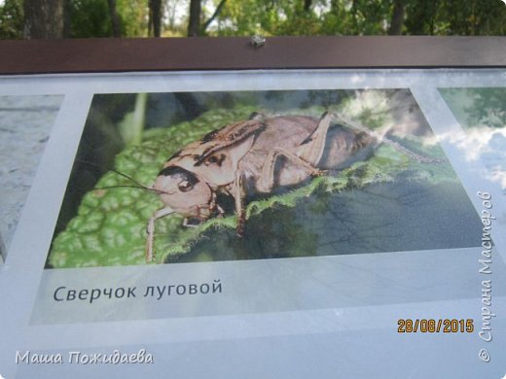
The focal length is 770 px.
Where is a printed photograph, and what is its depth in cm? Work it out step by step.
Pixel: (256, 179)
Opposite edges: (69, 185), (454, 173)
Span in the image = √((454 - 69)² + (185 - 173)²) = 385 px
Physical span ≈ 29.0 cm
Distance = focal length × physical span / span in the image = 770 × 29.0 / 385 = 58.0 cm
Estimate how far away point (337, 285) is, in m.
0.525
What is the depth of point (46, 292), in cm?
51.8
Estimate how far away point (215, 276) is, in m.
0.527
